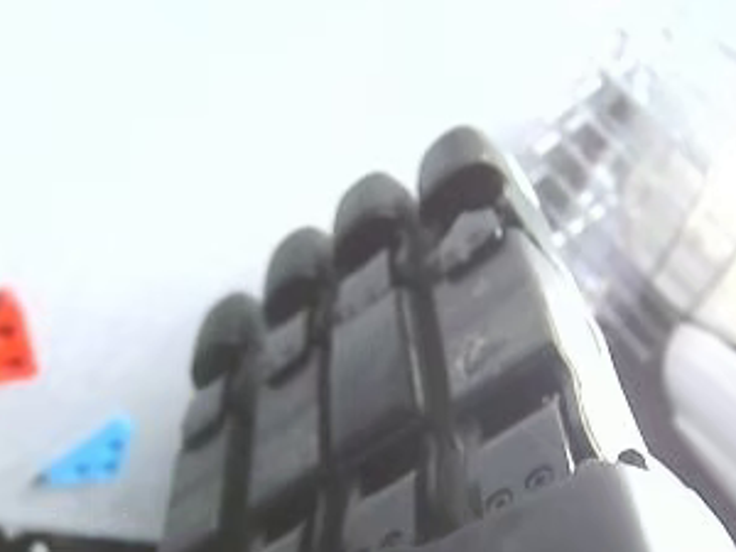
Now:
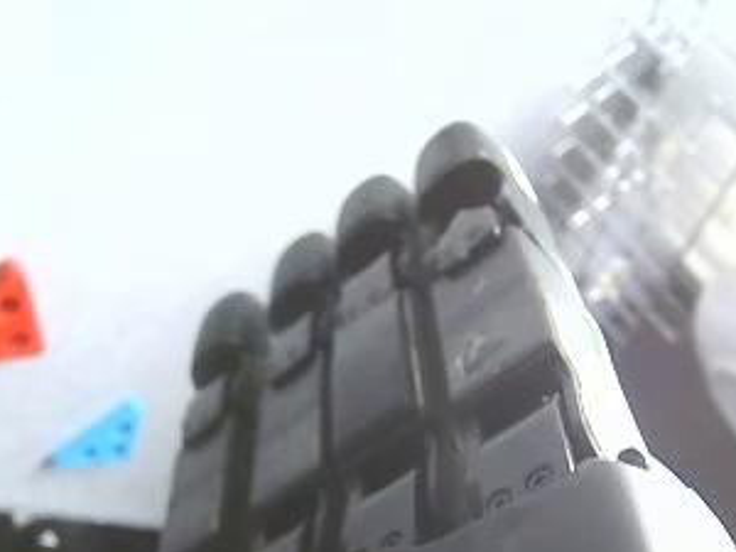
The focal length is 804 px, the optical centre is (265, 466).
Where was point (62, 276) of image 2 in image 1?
[54, 303]
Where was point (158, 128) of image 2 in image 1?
[145, 166]
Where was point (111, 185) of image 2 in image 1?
[101, 218]
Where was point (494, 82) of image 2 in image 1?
[467, 116]
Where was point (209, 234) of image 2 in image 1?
[195, 262]
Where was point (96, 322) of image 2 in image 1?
[87, 346]
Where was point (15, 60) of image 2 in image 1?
[11, 107]
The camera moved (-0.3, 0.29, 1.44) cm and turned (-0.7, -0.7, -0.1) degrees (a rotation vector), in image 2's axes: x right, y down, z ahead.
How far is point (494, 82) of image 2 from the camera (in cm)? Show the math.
Match in image 1: (467, 116)
Lens distortion: small
With the camera's turn undone = (467, 116) rotated by (0.7, 0.7, 0.1) degrees = (479, 103)
Disparity in y = 103 − 82 = 21 px
Pixels from centre = 103 − 466 = -363 px
Depth = (focal length × move down − pixels from centre × move ahead) ÷ disparity = (804 × 0.29 − (-363) × 1.44) ÷ 21 = (233.16 − (-522.72)) ÷ 21 = 755.88 ÷ 21 = 36.0 cm
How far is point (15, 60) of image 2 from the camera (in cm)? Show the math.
Match in image 1: (11, 107)
Lens distortion: small
With the camera's turn undone = (11, 107) rotated by (0.7, 0.7, 0.1) degrees = (21, 96)
Disparity in y = 96 − 60 = 36 px
Pixels from centre = 96 − 466 = -370 px
Depth = (focal length × move down − pixels from centre × move ahead) ÷ disparity = (804 × 0.29 − (-370) × 1.44) ÷ 36 = (233.16 − (-532.8)) ÷ 36 = 765.96 ÷ 36 = 21.3 cm
